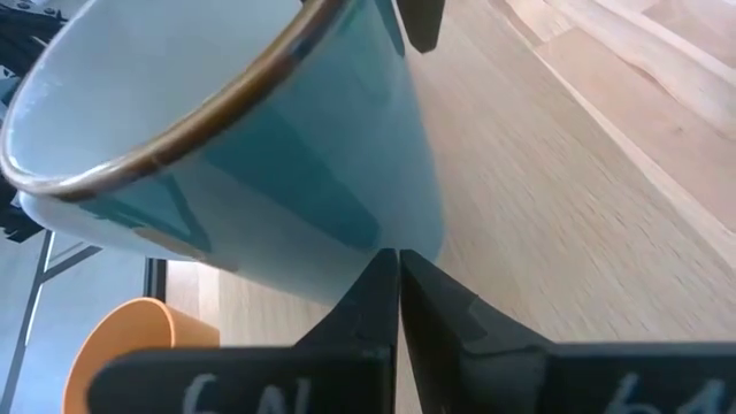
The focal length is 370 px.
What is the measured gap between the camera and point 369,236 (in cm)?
10.6

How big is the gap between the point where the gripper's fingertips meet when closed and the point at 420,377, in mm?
31

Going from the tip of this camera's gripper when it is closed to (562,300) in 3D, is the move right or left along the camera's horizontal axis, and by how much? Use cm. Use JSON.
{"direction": "right", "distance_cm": 5.9}

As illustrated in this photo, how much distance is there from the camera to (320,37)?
2.37 inches

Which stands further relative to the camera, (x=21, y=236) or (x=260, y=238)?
(x=21, y=236)

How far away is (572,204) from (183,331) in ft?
0.73

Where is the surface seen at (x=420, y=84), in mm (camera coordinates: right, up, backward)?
(29, 69, -213)

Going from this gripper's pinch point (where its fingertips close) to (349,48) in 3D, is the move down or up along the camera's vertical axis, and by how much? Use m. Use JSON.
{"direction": "up", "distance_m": 0.047}

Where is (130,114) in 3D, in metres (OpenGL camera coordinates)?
(-0.071, 0.027, -0.111)

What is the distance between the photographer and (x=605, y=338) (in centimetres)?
12.3

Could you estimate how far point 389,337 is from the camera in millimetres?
62

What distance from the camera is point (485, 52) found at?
20.5 cm

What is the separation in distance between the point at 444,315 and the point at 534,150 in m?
0.12

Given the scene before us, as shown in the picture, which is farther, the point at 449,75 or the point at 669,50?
the point at 669,50

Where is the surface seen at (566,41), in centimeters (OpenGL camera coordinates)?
(19.5, 16.2, -36.7)

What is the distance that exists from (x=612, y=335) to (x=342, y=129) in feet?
0.37

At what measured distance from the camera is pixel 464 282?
149mm

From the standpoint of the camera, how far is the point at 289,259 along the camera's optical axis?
0.313 feet

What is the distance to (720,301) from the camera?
116mm

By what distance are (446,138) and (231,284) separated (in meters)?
0.13

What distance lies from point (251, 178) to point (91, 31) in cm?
8.2

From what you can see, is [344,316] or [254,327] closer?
[344,316]

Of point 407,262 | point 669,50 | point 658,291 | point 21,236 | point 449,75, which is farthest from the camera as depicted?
point 21,236

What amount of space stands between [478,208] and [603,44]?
29.7cm

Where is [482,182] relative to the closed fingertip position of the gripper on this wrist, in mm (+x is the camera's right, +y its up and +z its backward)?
(40, 29, -59)

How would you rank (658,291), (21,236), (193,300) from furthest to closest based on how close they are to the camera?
(21,236) > (193,300) > (658,291)

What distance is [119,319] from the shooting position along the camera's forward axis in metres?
0.25
